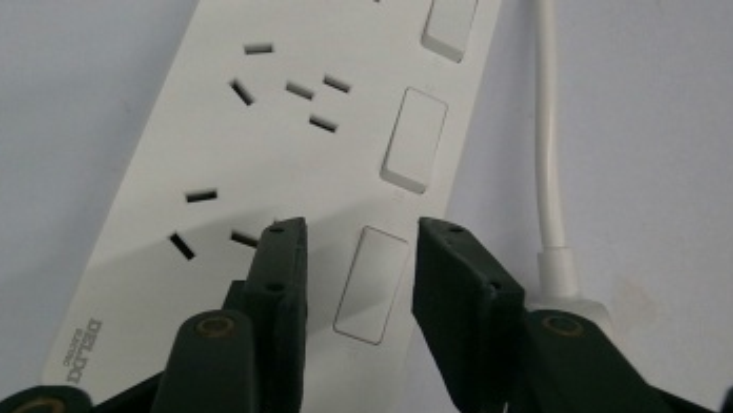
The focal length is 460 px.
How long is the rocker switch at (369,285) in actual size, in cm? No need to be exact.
3 centimeters
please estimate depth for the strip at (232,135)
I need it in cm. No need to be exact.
12 centimeters
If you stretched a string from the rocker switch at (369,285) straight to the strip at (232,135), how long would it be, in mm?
54 millimeters
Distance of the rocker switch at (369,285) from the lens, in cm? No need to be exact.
12 centimeters
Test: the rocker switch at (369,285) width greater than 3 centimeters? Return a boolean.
false
